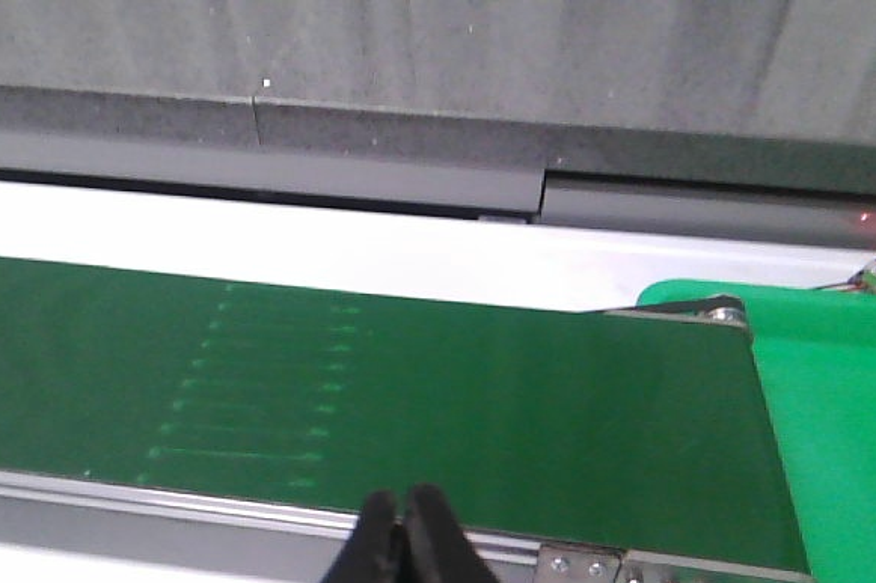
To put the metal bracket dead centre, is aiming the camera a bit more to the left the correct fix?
no

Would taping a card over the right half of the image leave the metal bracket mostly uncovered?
no

